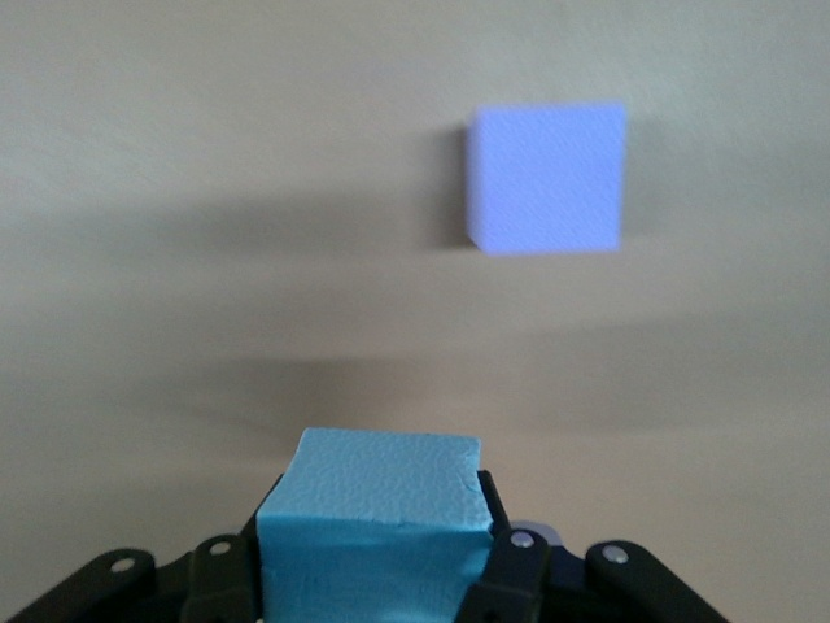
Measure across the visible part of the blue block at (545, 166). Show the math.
Actual size ≈ 5.9 cm
Opposite edges: (545, 107), (545, 252)
Apparent size = 252 - 107 = 145 px
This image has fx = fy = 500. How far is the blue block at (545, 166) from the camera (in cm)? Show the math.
Distance from the camera = focal length × actual size / apparent size = 500 × 5.9 / 145 = 20.3 cm
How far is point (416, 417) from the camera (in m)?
0.303
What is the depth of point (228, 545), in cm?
11.5
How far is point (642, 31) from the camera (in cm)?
24.5
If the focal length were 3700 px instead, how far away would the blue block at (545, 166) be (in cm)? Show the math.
Distance from the camera = focal length × actual size / apparent size = 3700 × 5.9 / 145 = 150.6 cm
